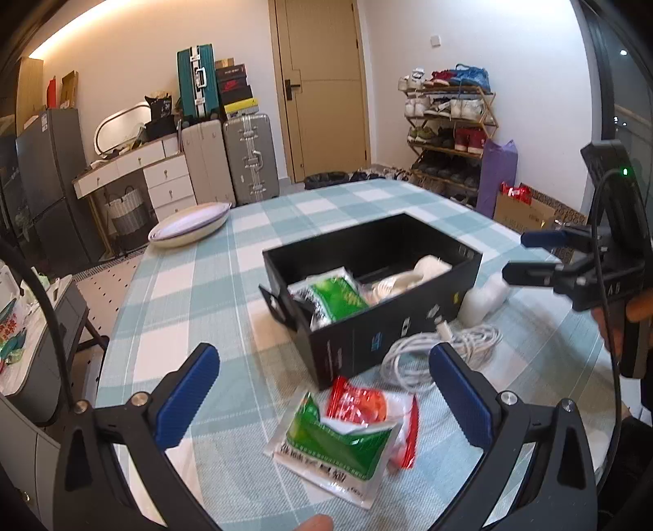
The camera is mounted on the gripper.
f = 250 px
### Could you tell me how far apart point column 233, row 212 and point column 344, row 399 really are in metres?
0.517m.

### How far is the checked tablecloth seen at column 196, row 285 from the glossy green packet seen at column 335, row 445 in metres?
0.288m.

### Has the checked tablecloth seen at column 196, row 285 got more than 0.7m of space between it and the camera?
No.

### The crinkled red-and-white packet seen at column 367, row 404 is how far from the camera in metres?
0.150m.

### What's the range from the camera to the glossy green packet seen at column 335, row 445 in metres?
0.119m.

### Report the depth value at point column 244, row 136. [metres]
1.520m.

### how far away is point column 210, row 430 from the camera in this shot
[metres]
0.154m.

